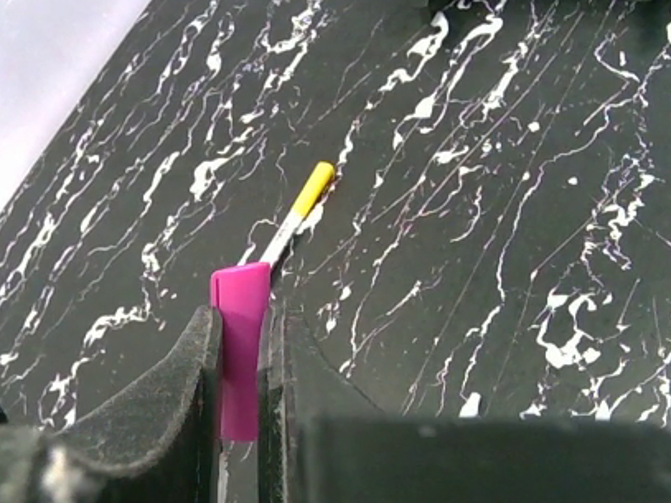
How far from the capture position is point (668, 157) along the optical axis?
35.6 cm

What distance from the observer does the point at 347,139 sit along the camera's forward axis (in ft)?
1.548

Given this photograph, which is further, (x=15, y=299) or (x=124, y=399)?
(x=15, y=299)

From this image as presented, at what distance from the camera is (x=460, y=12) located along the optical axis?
483 millimetres

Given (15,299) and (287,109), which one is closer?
(287,109)

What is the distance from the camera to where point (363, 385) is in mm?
369

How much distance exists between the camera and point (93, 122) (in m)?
0.654

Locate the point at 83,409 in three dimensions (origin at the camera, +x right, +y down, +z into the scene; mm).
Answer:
(-184, 115, 459)

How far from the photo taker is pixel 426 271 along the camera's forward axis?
0.388m

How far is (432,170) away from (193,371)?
1.124 feet

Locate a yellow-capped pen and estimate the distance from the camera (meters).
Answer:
(300, 210), 0.447 meters

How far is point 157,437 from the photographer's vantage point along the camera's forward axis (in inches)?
2.84

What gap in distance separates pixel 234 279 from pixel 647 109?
0.317 m

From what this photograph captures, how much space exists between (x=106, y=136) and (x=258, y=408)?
549 millimetres

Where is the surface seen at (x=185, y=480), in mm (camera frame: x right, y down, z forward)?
(-15, 23, 64)

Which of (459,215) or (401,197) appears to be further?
(401,197)

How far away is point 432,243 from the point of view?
1.298 feet

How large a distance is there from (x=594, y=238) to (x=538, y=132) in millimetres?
82
